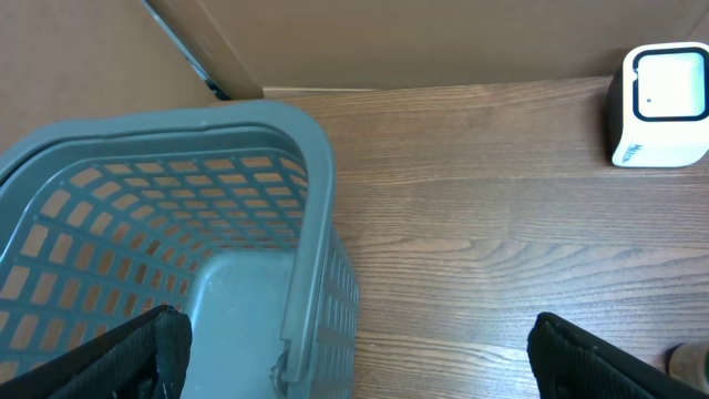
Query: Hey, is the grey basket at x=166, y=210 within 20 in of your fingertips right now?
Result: Yep.
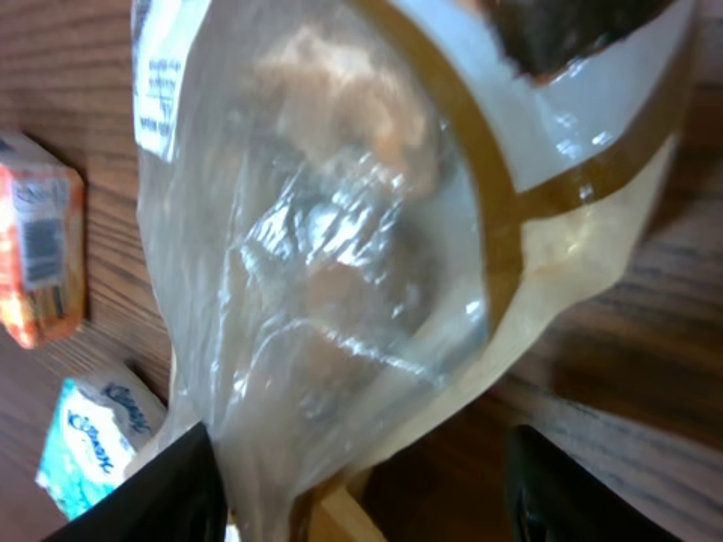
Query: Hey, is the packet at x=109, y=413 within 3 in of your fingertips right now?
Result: Nope.
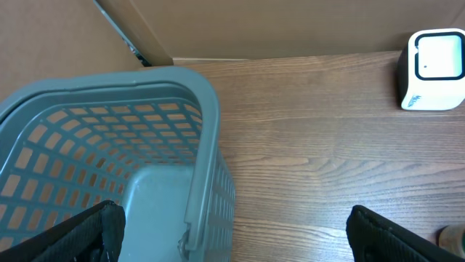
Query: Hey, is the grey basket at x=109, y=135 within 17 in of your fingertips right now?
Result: Yep.
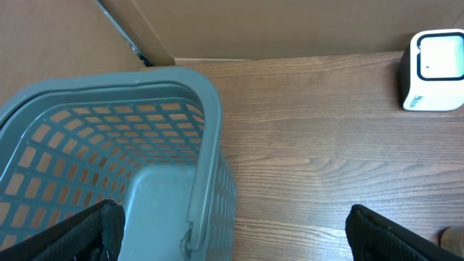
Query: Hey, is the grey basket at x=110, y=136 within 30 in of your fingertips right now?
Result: Yep.
